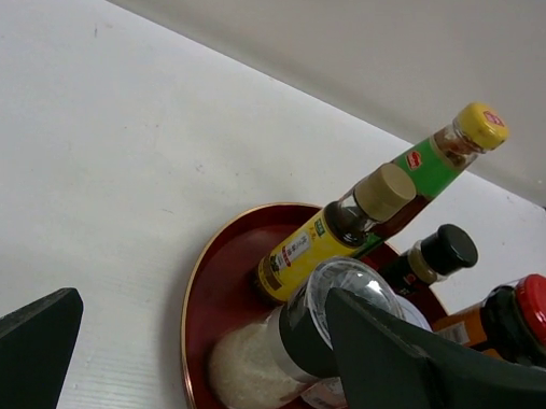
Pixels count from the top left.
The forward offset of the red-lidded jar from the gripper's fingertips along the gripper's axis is 2.5 inches.
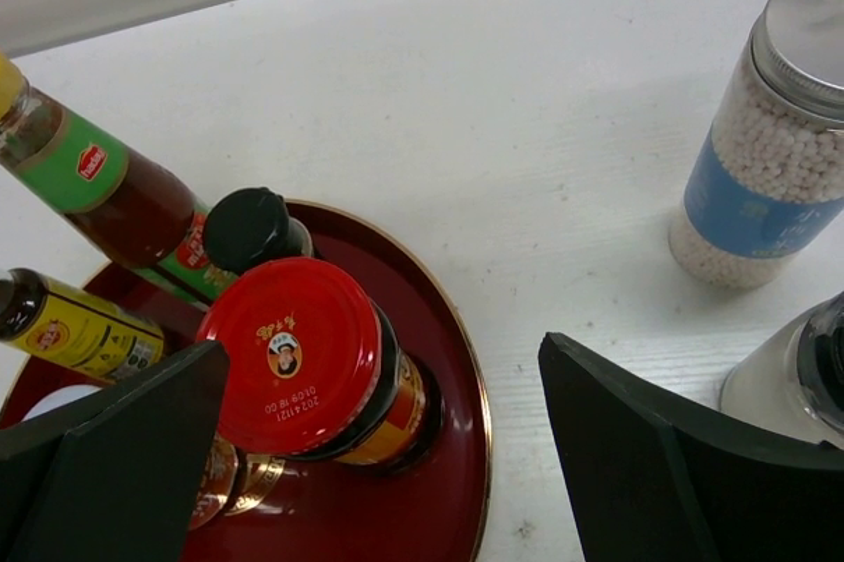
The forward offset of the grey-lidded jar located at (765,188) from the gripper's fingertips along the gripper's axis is 2.9 inches.
